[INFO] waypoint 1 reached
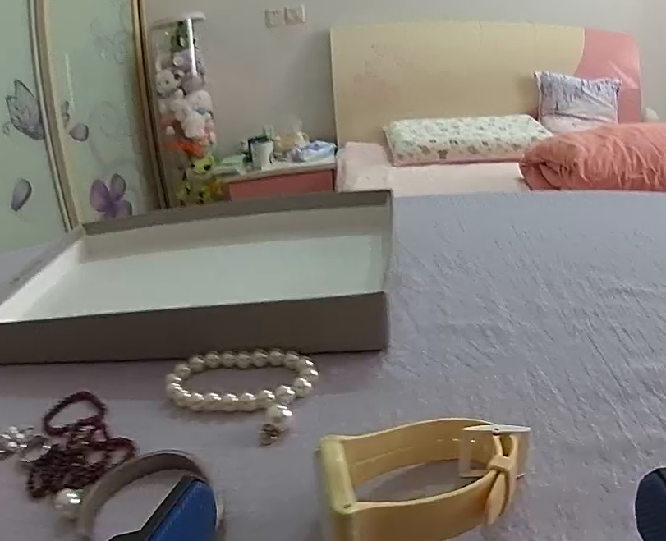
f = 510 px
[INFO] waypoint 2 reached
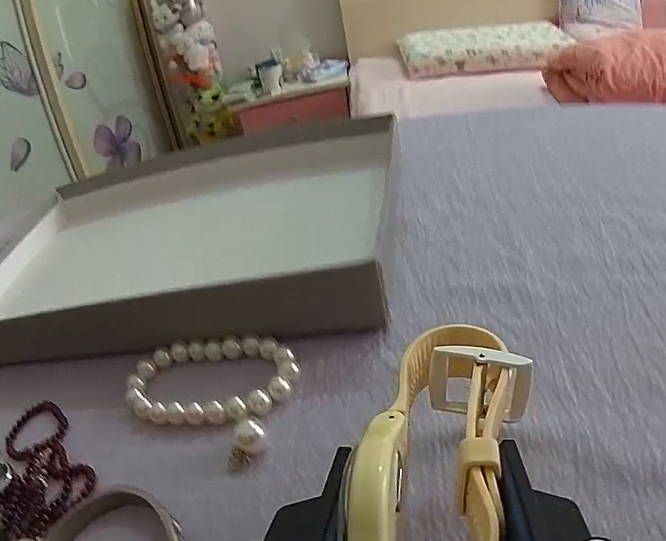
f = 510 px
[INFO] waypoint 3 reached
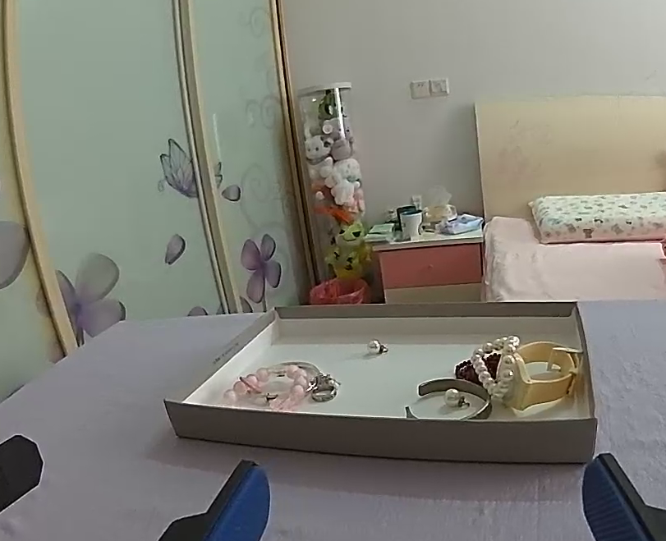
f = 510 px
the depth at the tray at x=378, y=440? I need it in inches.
about 12.6 inches
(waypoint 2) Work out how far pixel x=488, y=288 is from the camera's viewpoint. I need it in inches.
about 9.0 inches
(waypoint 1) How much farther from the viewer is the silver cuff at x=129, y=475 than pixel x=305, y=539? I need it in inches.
about 1.4 inches
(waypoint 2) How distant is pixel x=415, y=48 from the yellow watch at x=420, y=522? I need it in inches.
about 74.0 inches
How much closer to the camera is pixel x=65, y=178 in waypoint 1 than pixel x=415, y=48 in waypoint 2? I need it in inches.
9.2 inches
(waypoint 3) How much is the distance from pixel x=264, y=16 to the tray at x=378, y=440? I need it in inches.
about 91.5 inches
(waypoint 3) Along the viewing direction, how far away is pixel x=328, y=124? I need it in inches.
about 87.7 inches
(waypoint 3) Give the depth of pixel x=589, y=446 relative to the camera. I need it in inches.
about 10.5 inches
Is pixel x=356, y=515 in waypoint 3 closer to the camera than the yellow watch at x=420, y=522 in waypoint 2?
no
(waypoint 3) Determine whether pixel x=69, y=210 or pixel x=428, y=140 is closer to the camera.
pixel x=69, y=210
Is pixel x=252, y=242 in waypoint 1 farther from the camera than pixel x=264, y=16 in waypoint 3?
no
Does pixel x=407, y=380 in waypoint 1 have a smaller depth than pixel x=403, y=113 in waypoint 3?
yes
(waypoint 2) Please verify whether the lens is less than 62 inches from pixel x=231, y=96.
no
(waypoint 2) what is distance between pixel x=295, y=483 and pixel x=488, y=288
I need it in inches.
about 5.0 inches
